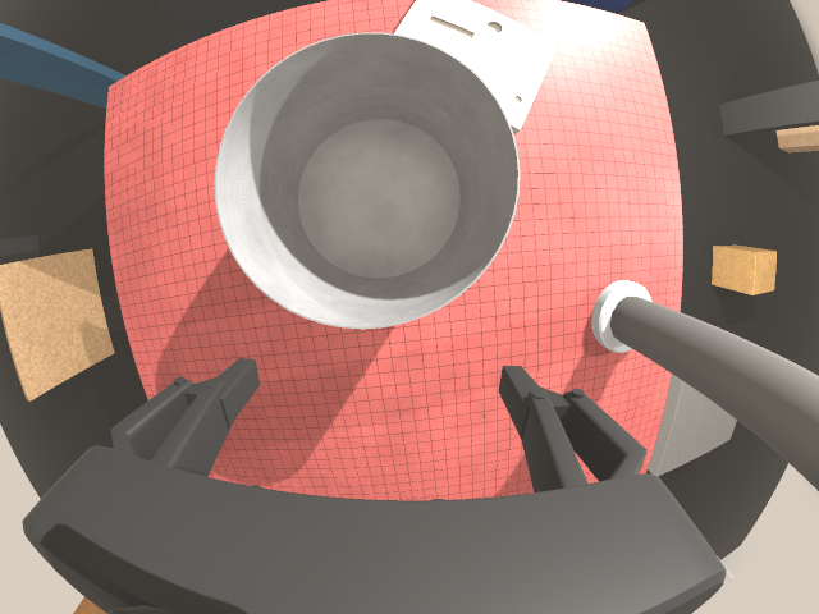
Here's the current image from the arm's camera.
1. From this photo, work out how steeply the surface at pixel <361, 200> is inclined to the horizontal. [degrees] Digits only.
0
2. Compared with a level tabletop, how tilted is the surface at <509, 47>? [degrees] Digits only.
0
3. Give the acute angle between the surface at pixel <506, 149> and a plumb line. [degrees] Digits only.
0
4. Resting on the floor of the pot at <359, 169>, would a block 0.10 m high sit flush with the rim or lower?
Yes.
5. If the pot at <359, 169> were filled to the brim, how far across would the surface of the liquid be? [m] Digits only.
0.18
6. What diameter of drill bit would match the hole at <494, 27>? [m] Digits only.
0.02
